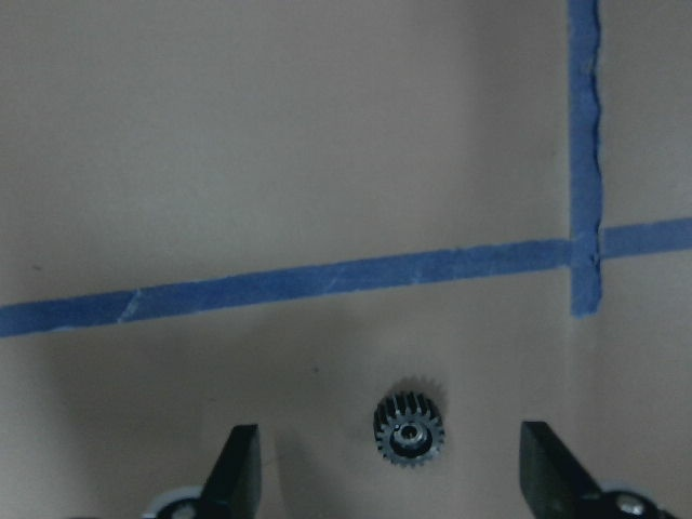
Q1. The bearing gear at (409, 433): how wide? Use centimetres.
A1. 2.2 centimeters

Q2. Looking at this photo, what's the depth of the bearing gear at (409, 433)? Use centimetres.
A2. 16.4 centimeters

